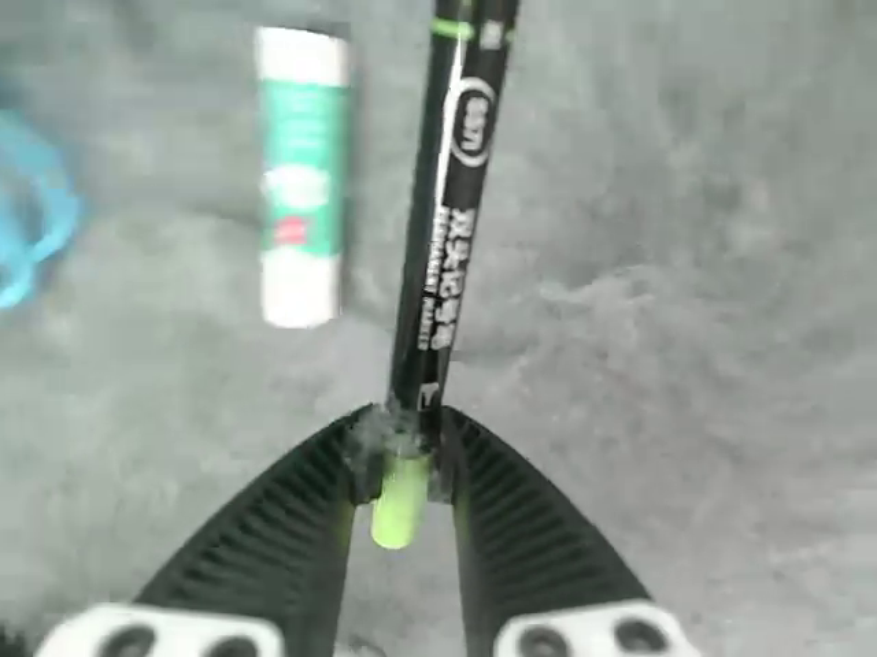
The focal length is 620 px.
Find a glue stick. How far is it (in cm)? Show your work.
Location: (303, 62)
Edges: (302, 29), (302, 327)
Apparent size = 327 − 29 = 298 px
Real size ≈ 8.7 cm
Distance = focal length × real size / apparent size = 620 × 8.7 / 298 = 18.1 cm
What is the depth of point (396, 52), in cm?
18.4
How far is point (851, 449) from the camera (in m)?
0.23
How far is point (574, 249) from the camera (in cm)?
20.6
